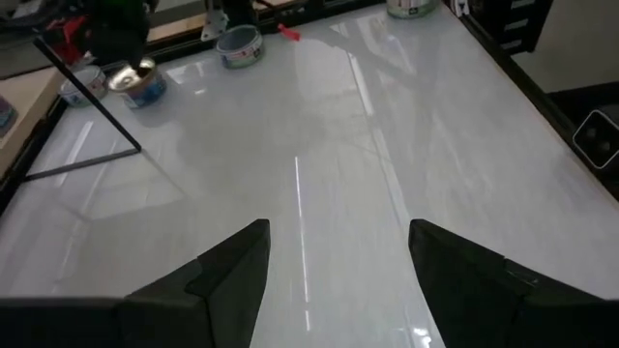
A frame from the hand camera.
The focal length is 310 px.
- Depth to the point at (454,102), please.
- Depth: 39 centimeters.
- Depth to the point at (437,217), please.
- Depth: 30 centimeters.
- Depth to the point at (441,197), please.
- Depth: 32 centimeters.
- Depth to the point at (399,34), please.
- Depth: 50 centimeters.
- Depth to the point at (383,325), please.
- Depth: 26 centimeters.
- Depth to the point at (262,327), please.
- Depth: 28 centimeters.
